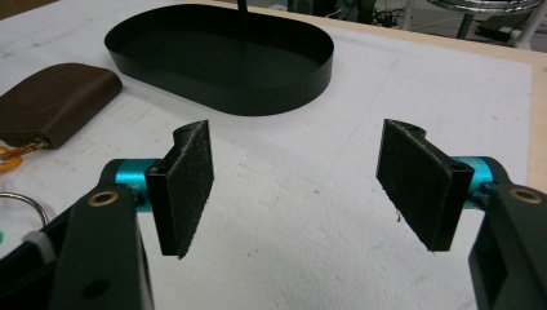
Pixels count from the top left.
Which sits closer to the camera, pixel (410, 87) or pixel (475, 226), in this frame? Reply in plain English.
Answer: That would be pixel (475, 226).
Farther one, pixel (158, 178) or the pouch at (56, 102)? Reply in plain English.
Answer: The pouch at (56, 102) is farther.
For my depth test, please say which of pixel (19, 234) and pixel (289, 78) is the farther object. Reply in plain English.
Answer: That's pixel (289, 78).
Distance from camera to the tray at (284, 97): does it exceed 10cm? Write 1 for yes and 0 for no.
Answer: 1
